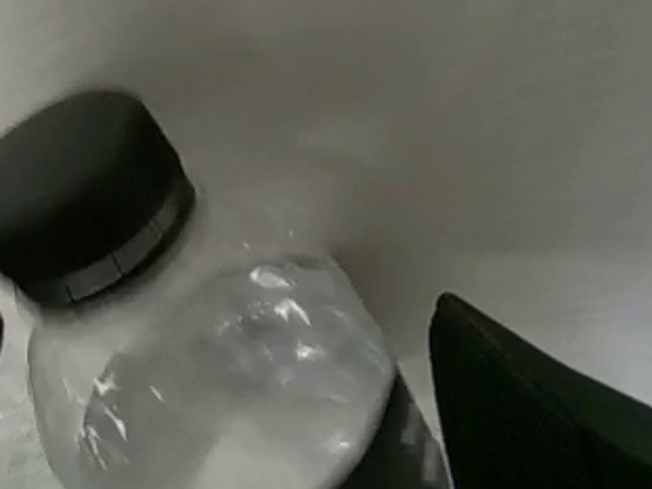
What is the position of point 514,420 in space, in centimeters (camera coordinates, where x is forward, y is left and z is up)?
(10.6, -2.3, -2.2)

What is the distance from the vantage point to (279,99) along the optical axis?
0.436ft

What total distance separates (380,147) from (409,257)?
0.097ft

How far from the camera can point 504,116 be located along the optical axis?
0.136m

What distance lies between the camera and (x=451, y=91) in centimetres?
13.2

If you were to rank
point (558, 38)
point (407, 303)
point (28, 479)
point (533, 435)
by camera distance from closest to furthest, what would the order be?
point (533, 435) → point (558, 38) → point (407, 303) → point (28, 479)

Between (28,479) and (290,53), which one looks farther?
(28,479)

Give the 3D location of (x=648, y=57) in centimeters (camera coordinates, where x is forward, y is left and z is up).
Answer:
(12.7, -4.8, 2.8)

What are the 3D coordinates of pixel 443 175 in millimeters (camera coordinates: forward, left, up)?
(146, -20, 12)

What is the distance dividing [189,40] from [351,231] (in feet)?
0.167

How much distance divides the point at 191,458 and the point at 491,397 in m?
0.042

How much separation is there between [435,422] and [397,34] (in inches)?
4.40

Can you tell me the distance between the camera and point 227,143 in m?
0.141

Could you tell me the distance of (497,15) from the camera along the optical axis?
0.121 m

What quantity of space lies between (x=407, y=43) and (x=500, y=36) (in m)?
0.014

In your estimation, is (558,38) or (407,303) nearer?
(558,38)

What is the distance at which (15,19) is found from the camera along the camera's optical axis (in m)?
0.121

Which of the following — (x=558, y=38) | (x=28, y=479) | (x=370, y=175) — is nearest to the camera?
(x=558, y=38)

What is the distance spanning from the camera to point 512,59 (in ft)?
0.418

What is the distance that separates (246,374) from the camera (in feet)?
0.382

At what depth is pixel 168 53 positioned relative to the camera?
0.126 metres

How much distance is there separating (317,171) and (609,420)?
2.76 inches
